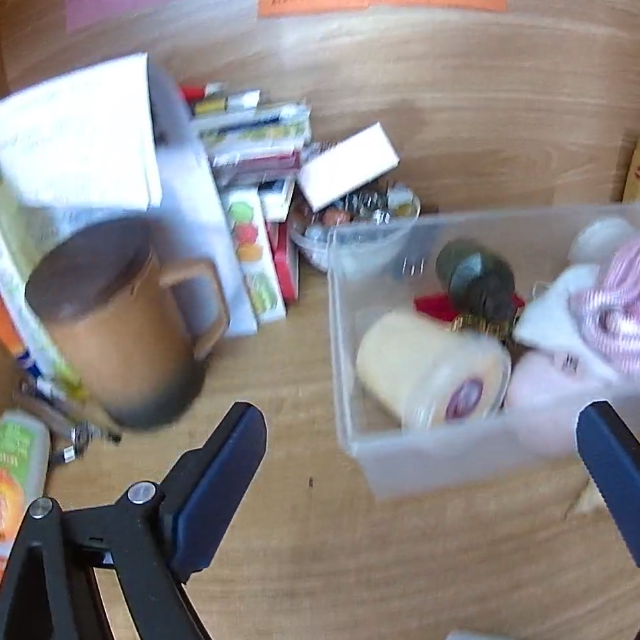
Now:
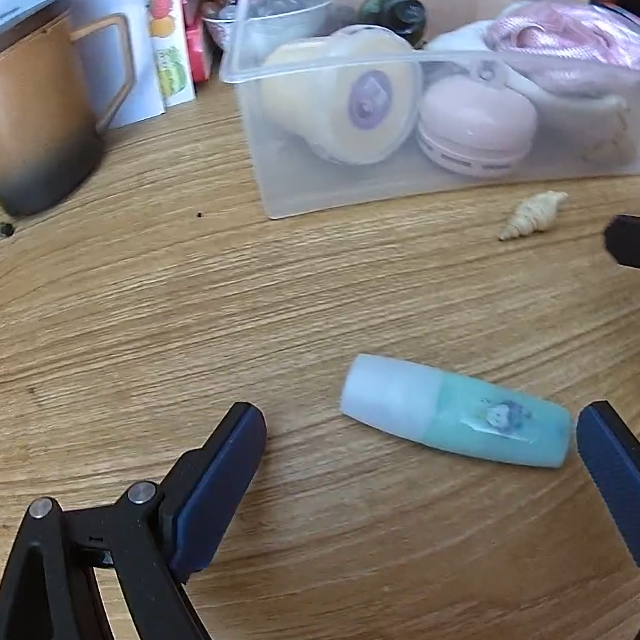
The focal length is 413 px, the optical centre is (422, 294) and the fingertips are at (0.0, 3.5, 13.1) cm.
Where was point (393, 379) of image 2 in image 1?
out of view
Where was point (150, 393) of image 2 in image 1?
[288, 637]
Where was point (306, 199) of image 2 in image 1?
[406, 485]
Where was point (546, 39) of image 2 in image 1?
[627, 325]
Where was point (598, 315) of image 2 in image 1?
[633, 579]
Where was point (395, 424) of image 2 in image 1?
out of view
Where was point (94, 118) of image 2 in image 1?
[192, 350]
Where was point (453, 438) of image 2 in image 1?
out of view
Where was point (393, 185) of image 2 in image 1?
[481, 468]
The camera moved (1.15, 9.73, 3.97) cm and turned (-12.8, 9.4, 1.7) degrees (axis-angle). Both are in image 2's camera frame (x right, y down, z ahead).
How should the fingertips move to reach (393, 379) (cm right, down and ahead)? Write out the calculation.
Same point in image 1: out of view, so can't triangulate
Estimated depth ≈ 12.1 cm
Right of the camera = (x − centre x) × depth ÷ focal length = (393 − 422) × 12.1 ÷ 413 = -0.8 cm
Down from the camera = (y − centre y) × depth ÷ focal length = (379 − 294) × 12.1 ÷ 413 = 2.5 cm
Offset = (right, down, depth) − fingertips = (-0.8, 2.5, 12.1) − (0.0, 3.5, 13.1) = (-0.8, -1.0, -1.0) cm
Would the fingertips close on that exact spot? maybe
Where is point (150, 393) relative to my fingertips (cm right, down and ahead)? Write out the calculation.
Same point in image 1: (288, 637)
Lens distortion: too large to triangulate
Estimated depth ≈ 11.9 cm
Right of the camera ≈ -9.5 cm
Down from the camera ≈ 3.5 cm
Offset = (right, down, depth) − fingertips = (-9.5, 3.5, 11.9) − (0.0, 3.5, 13.1) = (-9.5, 0.0, -1.2) cm
Would the fingertips close on that exact spot? no
